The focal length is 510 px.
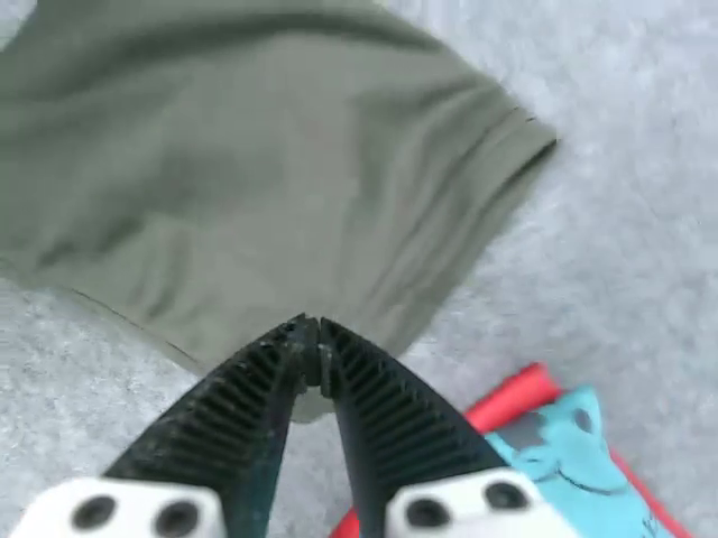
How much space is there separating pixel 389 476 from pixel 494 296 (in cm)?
16.9

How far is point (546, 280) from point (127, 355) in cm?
19.7

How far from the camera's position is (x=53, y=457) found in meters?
0.242

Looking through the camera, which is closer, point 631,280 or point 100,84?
point 100,84

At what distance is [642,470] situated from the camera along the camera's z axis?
283 mm

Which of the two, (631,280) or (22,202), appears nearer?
(22,202)

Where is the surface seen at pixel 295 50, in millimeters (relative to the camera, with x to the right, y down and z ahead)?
(-22, -84, 203)

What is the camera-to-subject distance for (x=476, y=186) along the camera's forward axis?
0.741ft

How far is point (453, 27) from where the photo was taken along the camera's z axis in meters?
0.206

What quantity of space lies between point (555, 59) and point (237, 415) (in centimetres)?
19.7

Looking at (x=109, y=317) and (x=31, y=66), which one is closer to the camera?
(x=31, y=66)

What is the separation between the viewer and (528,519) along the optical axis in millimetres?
73

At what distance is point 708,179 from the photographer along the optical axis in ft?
0.782

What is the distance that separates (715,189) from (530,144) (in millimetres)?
96

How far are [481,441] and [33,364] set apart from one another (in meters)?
0.215

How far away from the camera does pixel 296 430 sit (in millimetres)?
248

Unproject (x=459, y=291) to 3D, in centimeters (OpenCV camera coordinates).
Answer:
(5.0, 1.4, 23.9)

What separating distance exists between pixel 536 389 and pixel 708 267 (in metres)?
0.106

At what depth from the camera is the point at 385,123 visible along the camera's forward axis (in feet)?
0.702

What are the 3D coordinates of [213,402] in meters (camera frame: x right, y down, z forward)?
(-0.027, 0.027, 0.099)

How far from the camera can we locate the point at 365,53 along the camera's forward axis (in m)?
0.205
